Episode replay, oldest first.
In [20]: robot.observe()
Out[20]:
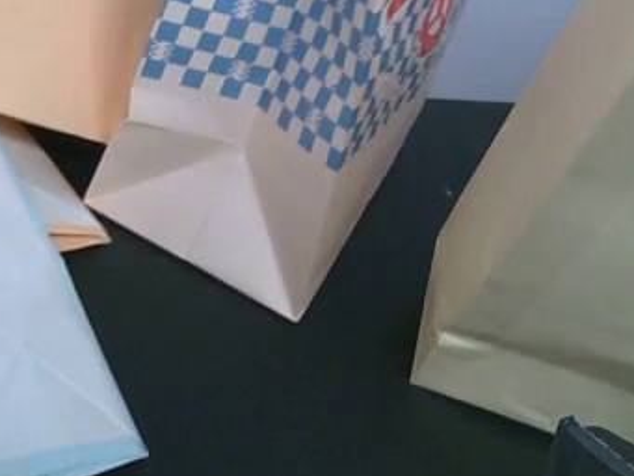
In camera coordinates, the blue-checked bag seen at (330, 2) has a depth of 0.36 m.
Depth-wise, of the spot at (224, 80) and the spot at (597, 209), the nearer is the spot at (597, 209).
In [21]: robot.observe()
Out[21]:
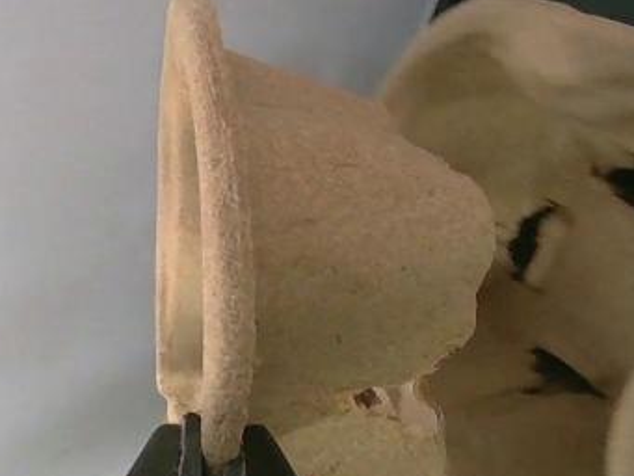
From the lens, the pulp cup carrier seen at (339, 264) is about 0.10 m away.
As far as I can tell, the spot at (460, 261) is 0.12 m from the camera.
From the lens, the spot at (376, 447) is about 0.12 m away.
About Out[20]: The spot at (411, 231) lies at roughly 0.55 m from the camera.
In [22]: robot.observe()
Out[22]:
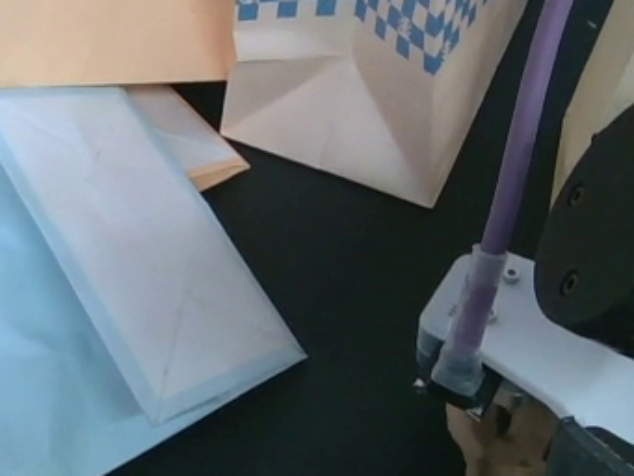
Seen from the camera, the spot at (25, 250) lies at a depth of 0.37 m.
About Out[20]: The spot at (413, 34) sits 0.39 m from the camera.
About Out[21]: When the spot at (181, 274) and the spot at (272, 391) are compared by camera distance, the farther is the spot at (181, 274).
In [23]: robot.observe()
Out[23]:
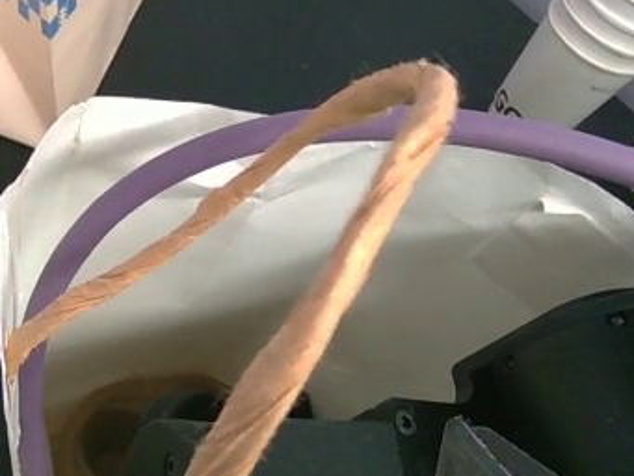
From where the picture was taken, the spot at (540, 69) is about 0.59 m away.
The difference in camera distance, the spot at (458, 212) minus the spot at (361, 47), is -0.41 m.
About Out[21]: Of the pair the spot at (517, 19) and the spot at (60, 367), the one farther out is the spot at (60, 367).
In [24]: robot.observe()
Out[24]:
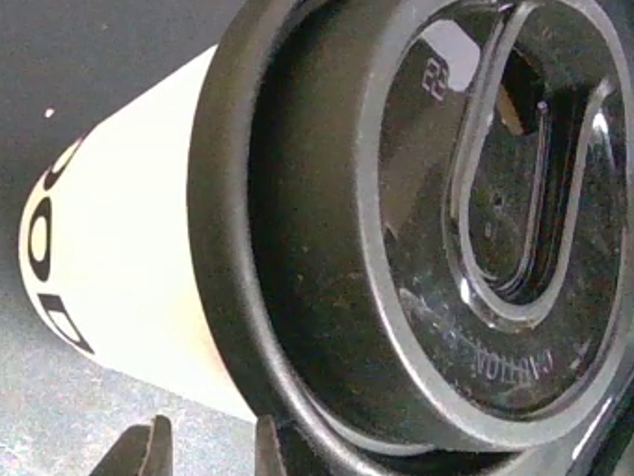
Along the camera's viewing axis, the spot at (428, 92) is 0.10 m out.
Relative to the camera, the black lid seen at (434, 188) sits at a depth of 0.10 m.
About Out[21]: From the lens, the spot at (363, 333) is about 0.11 m away.
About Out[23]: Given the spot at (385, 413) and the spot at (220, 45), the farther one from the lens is the spot at (220, 45).
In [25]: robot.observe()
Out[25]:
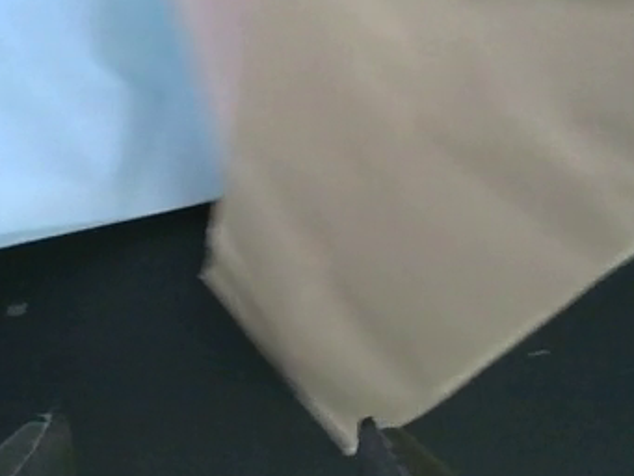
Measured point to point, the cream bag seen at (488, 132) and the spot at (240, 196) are 0.13 m apart.
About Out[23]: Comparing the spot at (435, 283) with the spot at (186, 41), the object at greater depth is the spot at (186, 41).
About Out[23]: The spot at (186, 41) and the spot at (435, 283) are 0.39 m apart.
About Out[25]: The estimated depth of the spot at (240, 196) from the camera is 0.27 m.
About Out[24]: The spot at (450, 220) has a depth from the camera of 0.10 m.
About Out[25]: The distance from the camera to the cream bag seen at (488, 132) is 0.16 m.
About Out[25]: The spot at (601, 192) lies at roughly 0.14 m from the camera.
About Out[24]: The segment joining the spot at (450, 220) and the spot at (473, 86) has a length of 0.02 m.
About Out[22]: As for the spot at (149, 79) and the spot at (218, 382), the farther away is the spot at (149, 79).
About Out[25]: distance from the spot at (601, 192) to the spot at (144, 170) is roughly 0.25 m
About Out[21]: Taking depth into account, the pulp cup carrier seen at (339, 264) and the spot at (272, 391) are 0.02 m apart.
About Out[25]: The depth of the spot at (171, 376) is 0.34 m.
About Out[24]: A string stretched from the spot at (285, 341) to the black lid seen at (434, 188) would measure 0.03 m.
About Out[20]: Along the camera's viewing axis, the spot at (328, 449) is 0.37 m out.
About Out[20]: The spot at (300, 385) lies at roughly 0.39 m from the camera.
